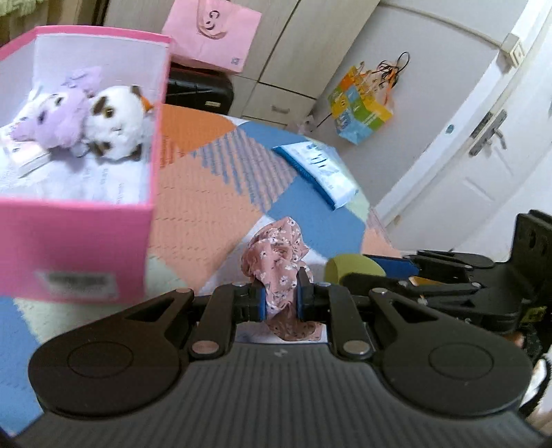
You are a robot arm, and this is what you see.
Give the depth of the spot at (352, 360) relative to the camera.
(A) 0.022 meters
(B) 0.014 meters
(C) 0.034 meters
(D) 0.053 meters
D
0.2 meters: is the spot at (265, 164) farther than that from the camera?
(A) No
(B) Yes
B
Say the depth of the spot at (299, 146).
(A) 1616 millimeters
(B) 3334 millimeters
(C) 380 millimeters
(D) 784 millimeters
C
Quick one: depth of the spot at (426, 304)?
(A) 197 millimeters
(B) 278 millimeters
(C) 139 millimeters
C
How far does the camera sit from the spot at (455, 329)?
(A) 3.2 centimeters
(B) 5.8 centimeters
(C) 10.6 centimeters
B
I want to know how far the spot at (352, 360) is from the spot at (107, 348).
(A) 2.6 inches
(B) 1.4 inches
A
